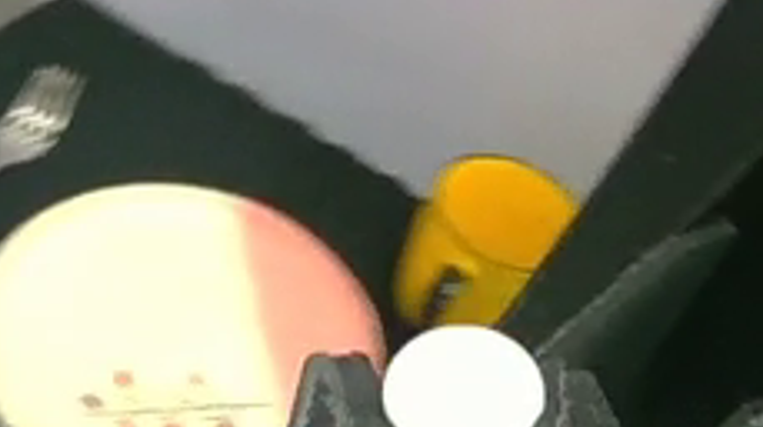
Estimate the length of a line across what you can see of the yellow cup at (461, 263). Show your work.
Actual span ≈ 11.1 cm
Opposite edges: (420, 325), (528, 164)
Span in the image = √((528 − 420)² + (325 − 164)²) = 194 px
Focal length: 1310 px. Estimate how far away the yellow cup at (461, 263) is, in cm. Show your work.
Distance = focal length × actual span / span in the image = 1310 × 11.1 / 194 = 75.0 cm
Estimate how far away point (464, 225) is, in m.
0.704
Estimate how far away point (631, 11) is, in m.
0.746
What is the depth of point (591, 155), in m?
0.813
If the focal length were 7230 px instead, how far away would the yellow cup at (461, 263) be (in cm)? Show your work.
Distance = focal length × actual span / span in the image = 7230 × 11.1 / 194 = 413.7 cm
